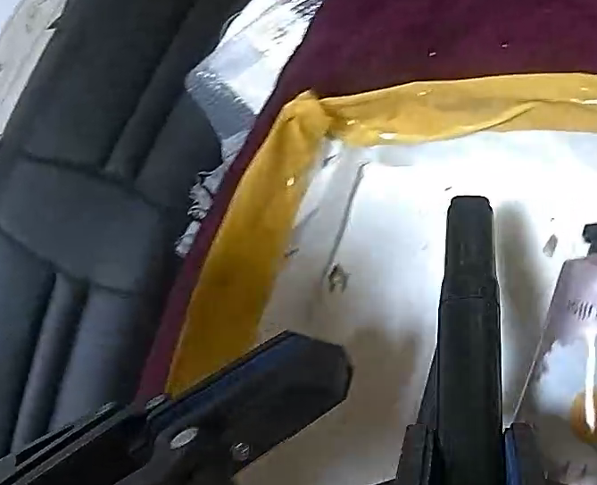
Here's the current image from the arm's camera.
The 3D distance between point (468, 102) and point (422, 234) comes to 0.049 meters.
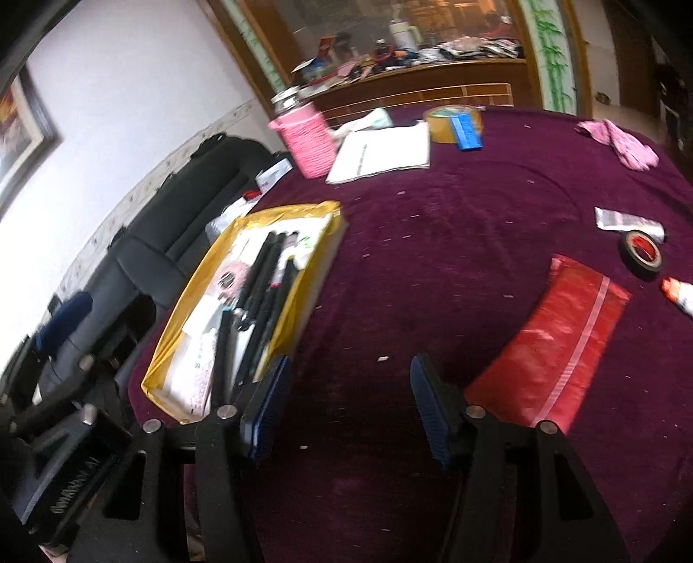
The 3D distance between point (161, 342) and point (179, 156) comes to 1.398 meters.
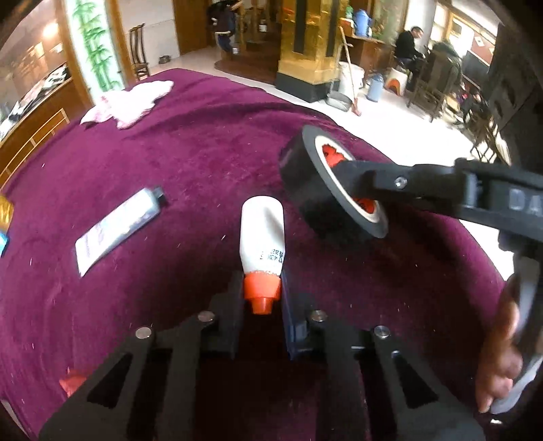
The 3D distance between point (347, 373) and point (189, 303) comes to 0.106 meters.
